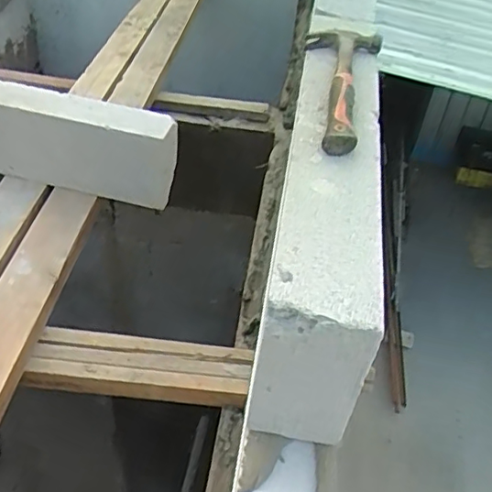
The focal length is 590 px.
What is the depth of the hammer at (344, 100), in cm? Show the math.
Edge pixels: (342, 30), (342, 156)
Actual size parallel to the image plane: about 16.0 cm
Size in the image = 156 - 30 = 126 px
Distance = focal length * actual size / size in the image = 590 * 16.0 / 126 = 74.9 cm
